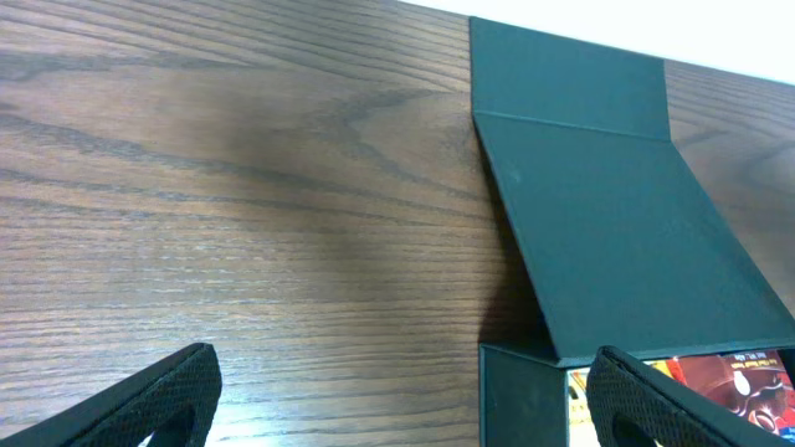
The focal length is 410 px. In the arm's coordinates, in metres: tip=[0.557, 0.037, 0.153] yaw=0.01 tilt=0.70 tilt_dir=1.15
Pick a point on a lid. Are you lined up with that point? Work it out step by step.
Lid: at (652, 287)
Where the gripper would land if lowered straight down: (310, 321)
Offset right in the image ≈ 0.195 m
Offset up in the image ≈ 0.022 m
Image right, in the arm's axes = (cos(yaw), sin(yaw)) = (cos(0.01), sin(0.01)) = (1.000, 0.010)
Image up, in the arm's axes = (-sin(yaw), cos(yaw)) = (-0.010, 1.000)
Move = offset right × image right + offset up × image up = 0.195 × (1.000, 0.010) + 0.022 × (-0.010, 1.000) = (0.195, 0.024) m
Goal = tip + move = (0.557, 0.037) + (0.195, 0.024) = (0.752, 0.061) m
Length of the move = √(0.195² + 0.024²) = 0.196 m
Lined up (within 0.02 m)? 0.196 ≥ 0.02, so no
